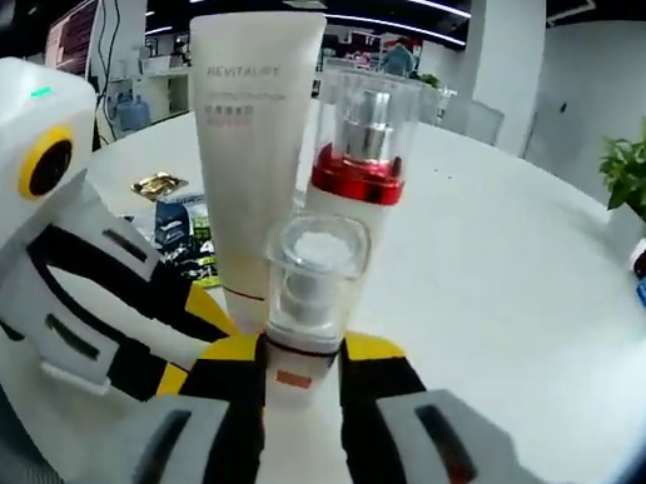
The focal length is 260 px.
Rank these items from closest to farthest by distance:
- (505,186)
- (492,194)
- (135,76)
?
1. (492,194)
2. (505,186)
3. (135,76)

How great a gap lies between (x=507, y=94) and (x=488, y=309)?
2.576 m

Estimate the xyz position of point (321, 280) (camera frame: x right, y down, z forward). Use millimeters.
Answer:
(0, 10, 67)

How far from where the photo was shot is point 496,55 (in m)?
1.511

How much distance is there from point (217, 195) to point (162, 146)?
16.80 inches

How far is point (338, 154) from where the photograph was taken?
98 millimetres

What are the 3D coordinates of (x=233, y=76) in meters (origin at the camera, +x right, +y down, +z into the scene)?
(-0.035, -0.066, 0.086)

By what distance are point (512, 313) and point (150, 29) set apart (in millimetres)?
6019

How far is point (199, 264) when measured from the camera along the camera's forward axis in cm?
20.9

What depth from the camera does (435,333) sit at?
0.625 feet

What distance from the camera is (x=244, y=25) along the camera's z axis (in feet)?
0.244

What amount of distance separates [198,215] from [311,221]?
0.225 m

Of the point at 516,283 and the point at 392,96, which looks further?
the point at 516,283

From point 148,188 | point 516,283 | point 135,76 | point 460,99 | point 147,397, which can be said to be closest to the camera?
point 147,397

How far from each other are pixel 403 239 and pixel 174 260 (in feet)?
0.769

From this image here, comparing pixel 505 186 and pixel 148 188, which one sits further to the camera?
pixel 505 186

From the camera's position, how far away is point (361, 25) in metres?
3.877

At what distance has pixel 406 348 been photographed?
17.9cm

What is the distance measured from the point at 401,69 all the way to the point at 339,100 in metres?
3.904

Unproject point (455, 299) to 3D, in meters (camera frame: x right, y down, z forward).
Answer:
(0.124, 0.056, 0.220)

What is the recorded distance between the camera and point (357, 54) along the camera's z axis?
3.740 meters

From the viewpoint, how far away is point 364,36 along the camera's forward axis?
11.597 feet

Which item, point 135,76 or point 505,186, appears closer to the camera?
point 505,186
